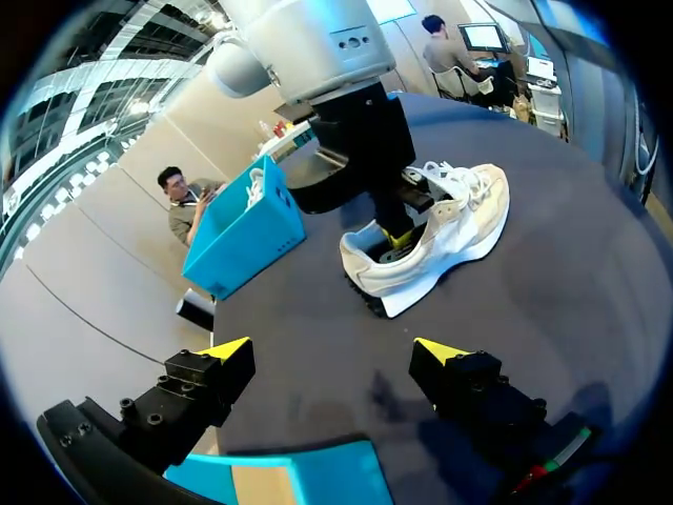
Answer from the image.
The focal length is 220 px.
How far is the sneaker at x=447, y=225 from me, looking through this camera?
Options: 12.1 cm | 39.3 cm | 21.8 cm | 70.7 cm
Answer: 21.8 cm
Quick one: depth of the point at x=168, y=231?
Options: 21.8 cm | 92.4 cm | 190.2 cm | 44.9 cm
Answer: 190.2 cm
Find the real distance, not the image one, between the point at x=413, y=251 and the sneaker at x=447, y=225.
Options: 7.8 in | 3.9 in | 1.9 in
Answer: 1.9 in
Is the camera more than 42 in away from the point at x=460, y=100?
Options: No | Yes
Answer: Yes
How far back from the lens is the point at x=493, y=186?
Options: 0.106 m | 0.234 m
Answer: 0.234 m
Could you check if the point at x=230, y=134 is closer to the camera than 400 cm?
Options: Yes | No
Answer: Yes
